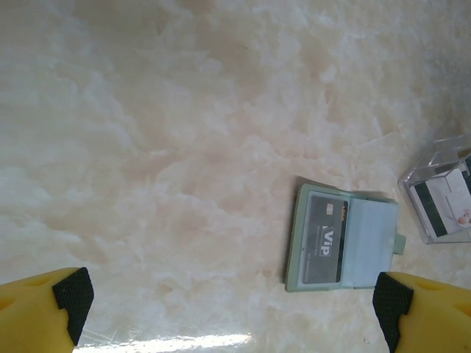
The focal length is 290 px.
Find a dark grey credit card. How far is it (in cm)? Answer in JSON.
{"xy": [326, 223], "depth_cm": 29.0}
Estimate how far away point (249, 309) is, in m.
0.26
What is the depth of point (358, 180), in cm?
32.4
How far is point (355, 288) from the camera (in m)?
0.32
